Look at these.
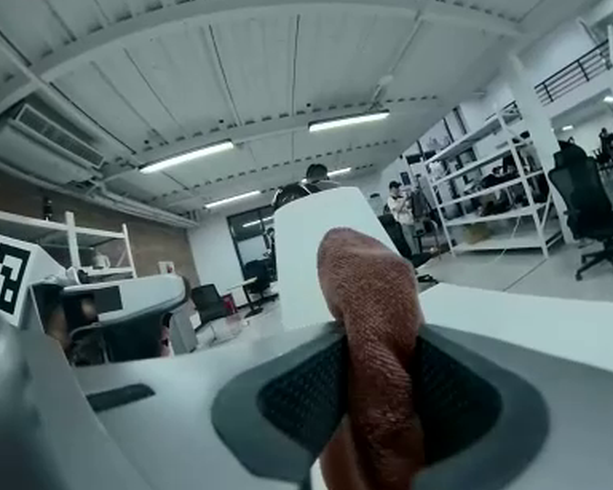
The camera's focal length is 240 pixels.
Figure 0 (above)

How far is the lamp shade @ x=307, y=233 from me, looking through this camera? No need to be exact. Approximately 0.3 m.
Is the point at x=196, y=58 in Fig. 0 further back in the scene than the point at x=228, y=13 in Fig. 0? Yes.
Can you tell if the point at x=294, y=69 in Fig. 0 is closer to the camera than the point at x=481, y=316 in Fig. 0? No.
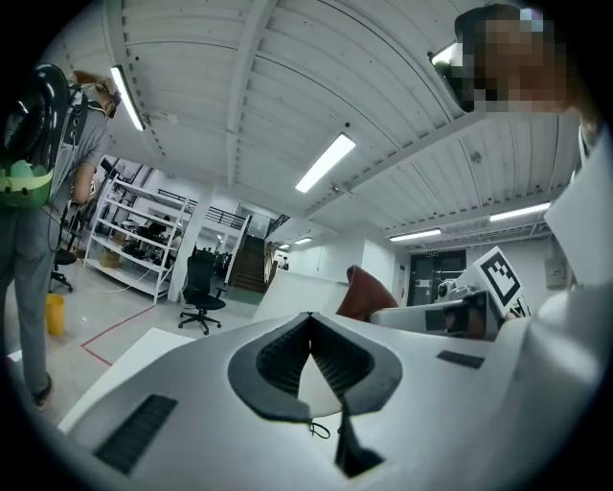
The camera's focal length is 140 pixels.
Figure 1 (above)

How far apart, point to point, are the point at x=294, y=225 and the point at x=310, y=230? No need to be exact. Approximately 0.6 m.
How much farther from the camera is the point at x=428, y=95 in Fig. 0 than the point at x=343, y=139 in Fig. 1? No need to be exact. 1.9 m.
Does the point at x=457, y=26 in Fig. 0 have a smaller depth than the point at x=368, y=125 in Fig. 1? No.
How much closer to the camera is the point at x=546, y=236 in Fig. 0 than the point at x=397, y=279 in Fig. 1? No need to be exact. 1.7 m.
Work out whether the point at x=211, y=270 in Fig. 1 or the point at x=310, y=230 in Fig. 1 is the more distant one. The point at x=310, y=230 in Fig. 1.
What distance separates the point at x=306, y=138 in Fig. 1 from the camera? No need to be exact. Approximately 1.7 m.
